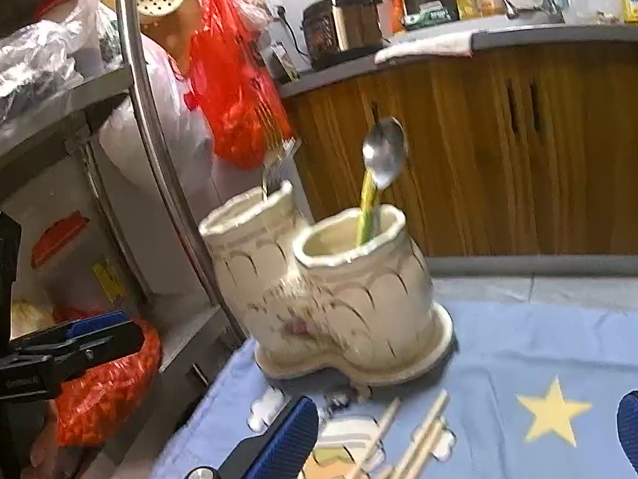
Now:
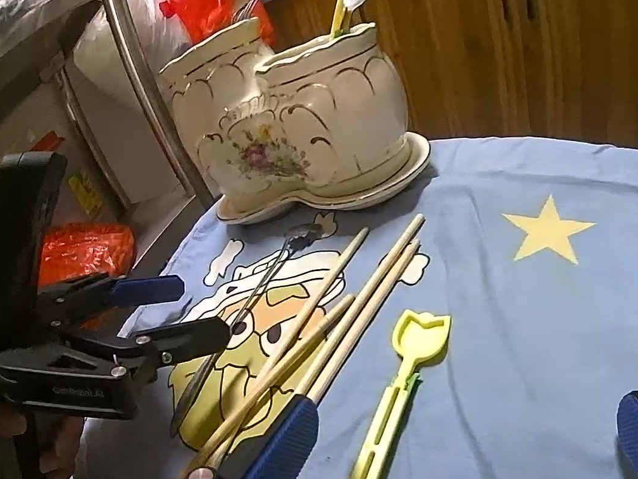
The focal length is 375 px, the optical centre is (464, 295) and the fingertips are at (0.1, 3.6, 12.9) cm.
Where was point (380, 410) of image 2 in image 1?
out of view
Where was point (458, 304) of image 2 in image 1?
out of view
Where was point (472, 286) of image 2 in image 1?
[492, 470]
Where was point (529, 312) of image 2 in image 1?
out of view
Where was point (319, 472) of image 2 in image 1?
out of view
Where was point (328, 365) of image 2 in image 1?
out of view
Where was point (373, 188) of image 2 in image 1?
[404, 366]
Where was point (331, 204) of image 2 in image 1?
[367, 378]
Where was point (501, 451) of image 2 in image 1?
out of view
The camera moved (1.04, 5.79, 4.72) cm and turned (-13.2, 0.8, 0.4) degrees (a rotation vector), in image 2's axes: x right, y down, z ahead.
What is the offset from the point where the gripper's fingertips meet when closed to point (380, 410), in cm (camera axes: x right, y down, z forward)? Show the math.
Match in image 1: out of view, so can't triangulate
Estimated depth ≈ 14.1 cm
Right of the camera ≈ -3.3 cm
Down from the camera ≈ 4.6 cm
From the fingertips = (right, down, depth) - fingertips = (-3.3, 4.6, 14.1) - (0.1, 3.6, 12.9) = (-3.4, 1.0, 1.2) cm
Between the fingers? maybe
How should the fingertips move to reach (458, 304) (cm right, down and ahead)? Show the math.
Match in image 1: out of view, so can't triangulate
Estimated depth ≈ 17.9 cm
Right of the camera = (x - centre x) × depth / focal length = (458 - 464) × 17.9 / 375 = -0.3 cm
Down from the camera = (y - centre y) × depth / focal length = (304 - 295) × 17.9 / 375 = 0.4 cm
From the fingertips = (right, down, depth) - fingertips = (-0.3, 0.4, 17.9) - (0.1, 3.6, 12.9) = (-0.4, -3.2, 5.0) cm
Between the fingers? no
